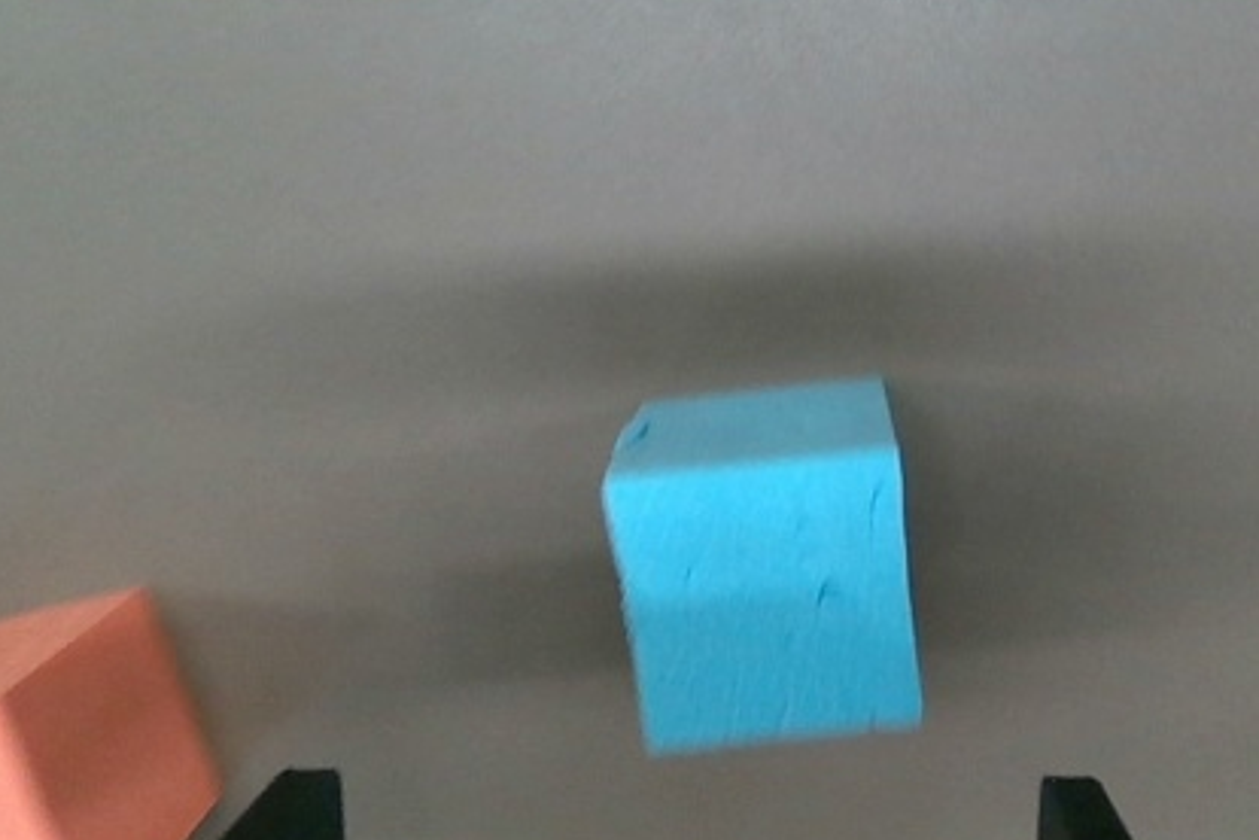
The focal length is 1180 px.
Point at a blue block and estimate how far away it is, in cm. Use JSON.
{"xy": [755, 497], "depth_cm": 22.9}
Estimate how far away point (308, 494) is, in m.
0.29
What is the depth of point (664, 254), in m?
0.28
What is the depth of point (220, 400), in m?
0.29
